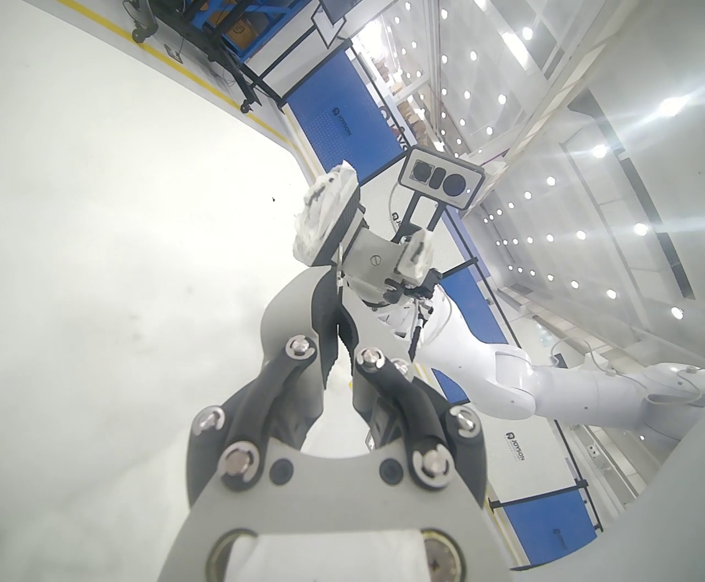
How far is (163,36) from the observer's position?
170.7 centimetres

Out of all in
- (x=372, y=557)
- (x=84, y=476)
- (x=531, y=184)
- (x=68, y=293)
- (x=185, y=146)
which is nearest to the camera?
(x=372, y=557)

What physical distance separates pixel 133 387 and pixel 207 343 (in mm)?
80

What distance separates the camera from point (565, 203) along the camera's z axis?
14.837 feet

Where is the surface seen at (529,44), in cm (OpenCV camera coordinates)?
(270.3, -355.2, 345.8)

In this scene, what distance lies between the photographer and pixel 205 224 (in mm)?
339

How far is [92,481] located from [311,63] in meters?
4.015

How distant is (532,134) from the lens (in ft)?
13.848

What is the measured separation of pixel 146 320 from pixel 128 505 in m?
0.134

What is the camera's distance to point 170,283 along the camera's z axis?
0.845ft

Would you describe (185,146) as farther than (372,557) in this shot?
Yes

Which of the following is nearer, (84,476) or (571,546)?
(84,476)

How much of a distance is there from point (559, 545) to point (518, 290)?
14.705ft

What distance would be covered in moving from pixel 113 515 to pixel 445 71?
23.035 feet

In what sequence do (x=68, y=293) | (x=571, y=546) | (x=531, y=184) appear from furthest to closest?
(x=531, y=184) > (x=571, y=546) > (x=68, y=293)

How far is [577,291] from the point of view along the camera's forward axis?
522.2 cm

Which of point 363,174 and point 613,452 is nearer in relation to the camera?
point 363,174

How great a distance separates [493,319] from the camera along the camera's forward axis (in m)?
2.876

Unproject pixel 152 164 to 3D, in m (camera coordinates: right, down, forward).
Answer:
(-0.226, -0.149, 0.301)

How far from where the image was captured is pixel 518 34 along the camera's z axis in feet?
11.484

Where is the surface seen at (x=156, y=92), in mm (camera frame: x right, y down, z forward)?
(-271, -288, 360)

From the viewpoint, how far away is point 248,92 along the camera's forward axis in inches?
89.89

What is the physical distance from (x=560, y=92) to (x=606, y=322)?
13.782 feet
